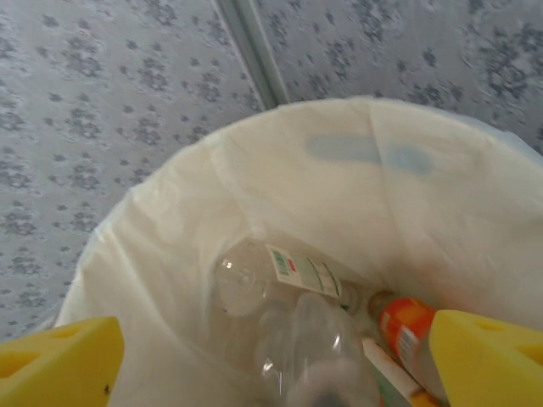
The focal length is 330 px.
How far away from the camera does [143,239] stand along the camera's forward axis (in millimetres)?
228

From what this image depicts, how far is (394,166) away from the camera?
0.716ft

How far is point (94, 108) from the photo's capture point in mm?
442

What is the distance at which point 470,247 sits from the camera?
0.695 feet

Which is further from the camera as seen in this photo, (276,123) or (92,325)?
(276,123)

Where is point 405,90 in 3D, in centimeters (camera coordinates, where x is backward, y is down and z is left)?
(-28.3, -9.8, -11.4)

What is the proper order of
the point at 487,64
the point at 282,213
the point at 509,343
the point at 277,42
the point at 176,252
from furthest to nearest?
the point at 277,42, the point at 282,213, the point at 176,252, the point at 487,64, the point at 509,343

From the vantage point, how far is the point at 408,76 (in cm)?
26.8

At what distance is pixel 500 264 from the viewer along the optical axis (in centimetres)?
19.0

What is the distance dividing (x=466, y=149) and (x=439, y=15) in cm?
9.9

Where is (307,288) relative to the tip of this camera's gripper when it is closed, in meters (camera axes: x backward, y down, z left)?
(-0.182, 0.035, -0.028)

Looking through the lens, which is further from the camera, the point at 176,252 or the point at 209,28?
the point at 209,28

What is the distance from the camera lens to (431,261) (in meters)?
0.268

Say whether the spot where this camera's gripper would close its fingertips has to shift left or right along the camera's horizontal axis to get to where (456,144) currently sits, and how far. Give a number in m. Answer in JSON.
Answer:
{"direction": "right", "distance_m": 0.095}

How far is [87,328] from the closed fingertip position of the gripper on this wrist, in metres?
0.048

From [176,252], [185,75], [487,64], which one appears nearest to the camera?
[487,64]

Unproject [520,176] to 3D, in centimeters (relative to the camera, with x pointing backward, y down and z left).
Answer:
(-14.7, -1.2, -11.1)

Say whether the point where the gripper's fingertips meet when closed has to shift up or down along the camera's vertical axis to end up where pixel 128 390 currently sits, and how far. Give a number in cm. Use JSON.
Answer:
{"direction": "down", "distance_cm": 8.2}

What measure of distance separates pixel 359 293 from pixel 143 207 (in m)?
0.227

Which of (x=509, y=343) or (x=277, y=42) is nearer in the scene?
(x=509, y=343)

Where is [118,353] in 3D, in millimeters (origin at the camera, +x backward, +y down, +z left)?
(-92, 42, 43)

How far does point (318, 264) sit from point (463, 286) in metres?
0.119

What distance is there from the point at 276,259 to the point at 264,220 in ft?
0.116

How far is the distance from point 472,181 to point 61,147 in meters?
0.485

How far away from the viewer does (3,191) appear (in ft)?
1.458

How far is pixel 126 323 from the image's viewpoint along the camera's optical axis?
0.214 metres
